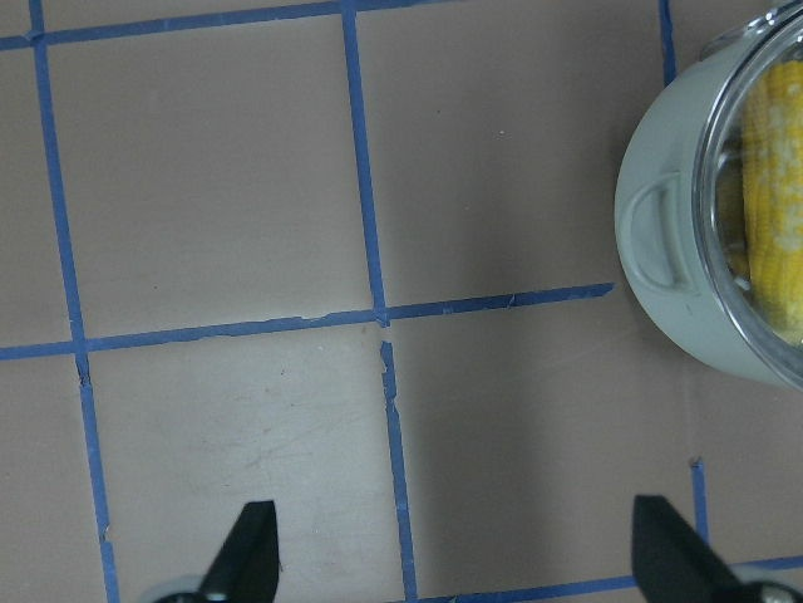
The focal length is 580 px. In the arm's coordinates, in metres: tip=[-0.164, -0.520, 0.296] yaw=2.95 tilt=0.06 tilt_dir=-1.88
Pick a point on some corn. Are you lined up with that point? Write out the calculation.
Corn: pixel (773, 107)
Where the gripper would land: (418, 357)
Error right in the picture ~ 0.223 m
Error up in the picture ~ 0.170 m
Picture right, in the arm's axes = (cos(yaw), sin(yaw)) = (cos(2.95), sin(2.95)) = (-0.982, 0.190)
Picture up, in the arm's axes = (-sin(yaw), cos(yaw)) = (-0.190, -0.982)
Move = error right * picture right + error up * picture up = 0.223 * (-0.982, 0.190) + 0.170 * (-0.190, -0.982) = (-0.251, -0.125) m
New position = tip + move = (-0.164, -0.520) + (-0.251, -0.125) = (-0.415, -0.645) m
Length of the move = sqrt((-0.251)**2 + (-0.125)**2) = 0.280 m
Lined up (within 0.02 m)? 0.280 >= 0.02, so no
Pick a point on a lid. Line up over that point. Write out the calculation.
Lid: pixel (748, 179)
Where the gripper would land: (418, 357)
Error right in the picture ~ 0.219 m
Error up in the picture ~ 0.127 m
Picture right, in the arm's axes = (cos(yaw), sin(yaw)) = (cos(2.95), sin(2.95)) = (-0.982, 0.190)
Picture up, in the arm's axes = (-sin(yaw), cos(yaw)) = (-0.190, -0.982)
Move = error right * picture right + error up * picture up = 0.219 * (-0.982, 0.190) + 0.127 * (-0.190, -0.982) = (-0.239, -0.083) m
New position = tip + move = (-0.164, -0.520) + (-0.239, -0.083) = (-0.403, -0.603) m
Length of the move = sqrt((-0.239)**2 + (-0.083)**2) = 0.253 m
Lined up before moving (within 0.02 m)? 0.253 >= 0.02, so no
